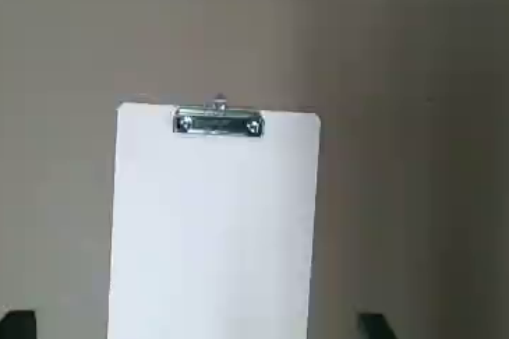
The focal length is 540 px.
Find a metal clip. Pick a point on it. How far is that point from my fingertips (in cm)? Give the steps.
Where the fingertips would meet: pixel (199, 321), depth ≈ 15.6 cm
Metal clip: pixel (212, 117), depth ≈ 59.8 cm
Forward = object depth - fingertip depth = 59.8 - 15.6 = 44.2 cm
Right of the fingertips ≈ -0.9 cm
Down from the fingertips ≈ -8.1 cm
Straight-line distance = √(forward² + right² + down²) = √(44.2² + (-0.9)² + (-8.1)²) = 44.9 cm
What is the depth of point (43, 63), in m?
0.599
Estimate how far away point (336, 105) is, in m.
0.599
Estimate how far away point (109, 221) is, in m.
0.603
